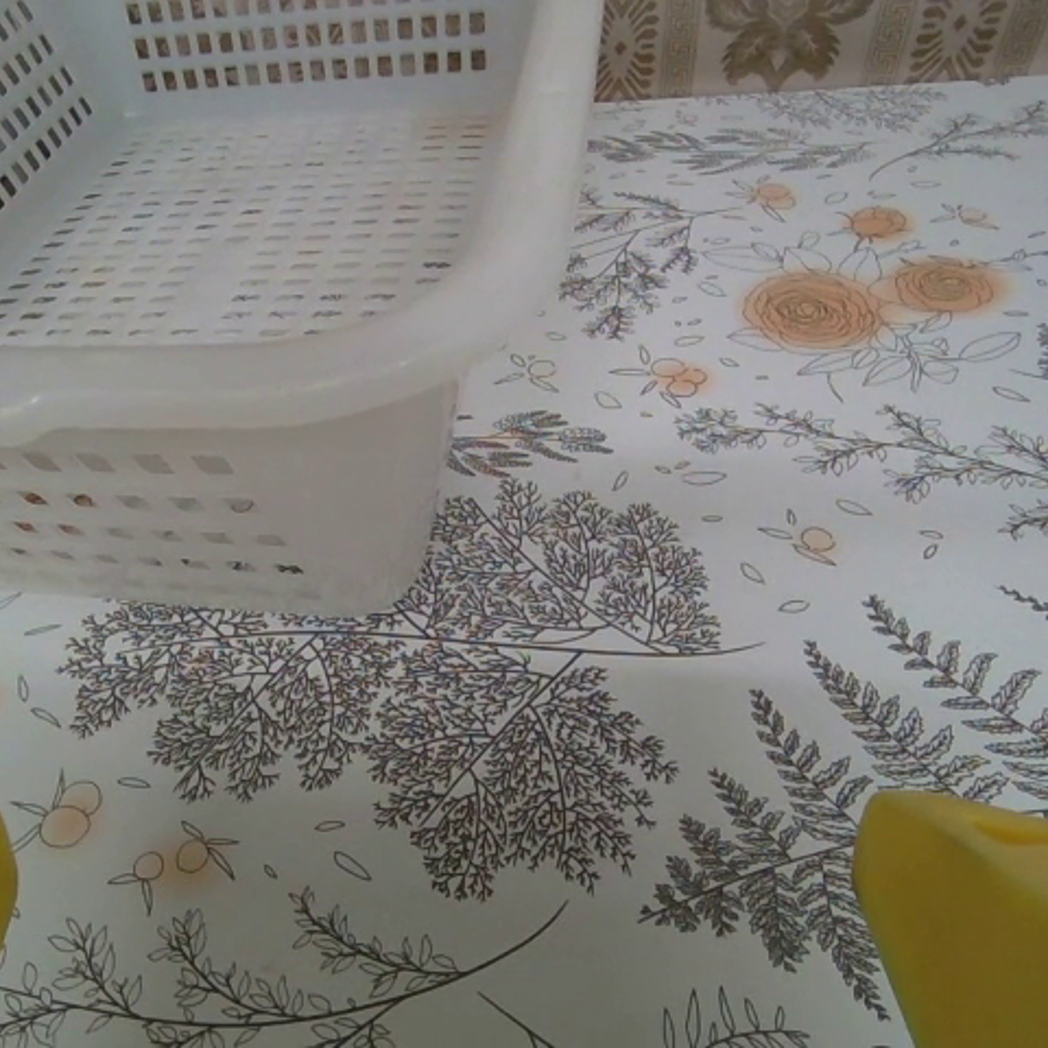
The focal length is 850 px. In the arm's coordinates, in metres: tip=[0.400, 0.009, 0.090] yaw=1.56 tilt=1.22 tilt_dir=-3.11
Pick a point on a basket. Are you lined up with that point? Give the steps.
Basket: at (105, 295)
Going straight down, the gripper lands at: (479, 1015)
Error right in the image ≈ -0.124 m
Error up in the image ≈ 0.239 m
Image right, in the arm's axes = (cos(yaw), sin(yaw)) = (cos(1.56), sin(1.56)) = (0.011, 1.000)
Image up, in the arm's axes = (-sin(yaw), cos(yaw)) = (-1.000, 0.011)
Move = error right × image right + error up × image up = -0.124 × (0.011, 1.000) + 0.239 × (-1.000, 0.011) = (-0.240, -0.121) m
Target = tip + move = (0.400, 0.009) + (-0.240, -0.121) = (0.160, -0.112) m
Distance to move = √((-0.240)² + (-0.121)²) = 0.269 m
Lined up (within 0.02 m)? 0.269 ≥ 0.02, so no
